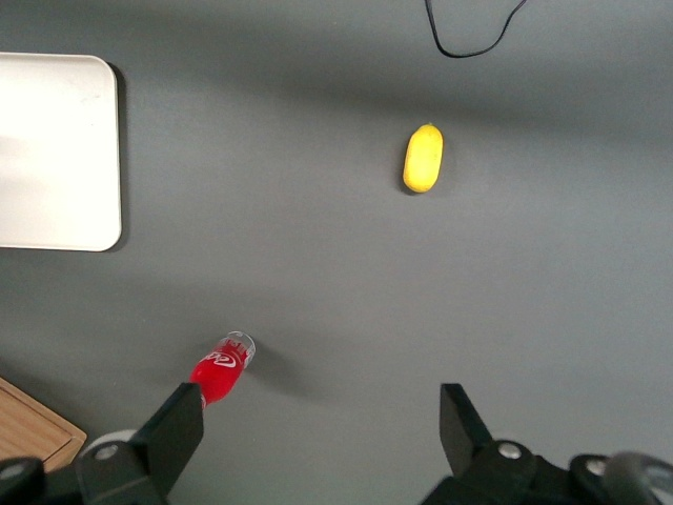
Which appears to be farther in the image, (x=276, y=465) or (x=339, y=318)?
(x=276, y=465)

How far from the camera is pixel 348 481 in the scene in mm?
646

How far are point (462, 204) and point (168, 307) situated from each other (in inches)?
17.16

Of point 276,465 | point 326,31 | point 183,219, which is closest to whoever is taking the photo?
point 326,31

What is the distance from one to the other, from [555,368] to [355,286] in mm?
316

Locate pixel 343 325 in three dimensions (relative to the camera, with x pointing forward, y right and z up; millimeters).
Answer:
(598, 1, -109)

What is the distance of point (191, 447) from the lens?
5.31 inches

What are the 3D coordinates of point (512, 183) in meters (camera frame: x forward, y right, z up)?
(0.562, 0.228, 0.088)

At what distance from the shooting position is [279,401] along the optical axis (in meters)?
0.618

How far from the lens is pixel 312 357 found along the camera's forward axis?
1.986 feet

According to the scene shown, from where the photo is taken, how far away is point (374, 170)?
22.10 inches

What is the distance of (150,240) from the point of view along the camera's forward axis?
1.907 ft

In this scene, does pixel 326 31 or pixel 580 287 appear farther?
pixel 580 287

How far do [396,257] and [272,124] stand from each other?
24.5cm

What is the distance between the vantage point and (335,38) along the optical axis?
0.533 metres

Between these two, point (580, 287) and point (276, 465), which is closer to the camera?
point (580, 287)

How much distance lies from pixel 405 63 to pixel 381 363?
1.351ft

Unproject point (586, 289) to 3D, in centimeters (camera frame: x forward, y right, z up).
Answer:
(58.8, 34.1, -5.7)

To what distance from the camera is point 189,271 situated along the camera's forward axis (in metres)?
0.588

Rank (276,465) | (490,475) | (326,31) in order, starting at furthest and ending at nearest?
(276,465)
(326,31)
(490,475)

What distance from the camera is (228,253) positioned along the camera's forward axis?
582 mm

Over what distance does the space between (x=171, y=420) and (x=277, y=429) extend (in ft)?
1.823

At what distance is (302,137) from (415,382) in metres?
0.385
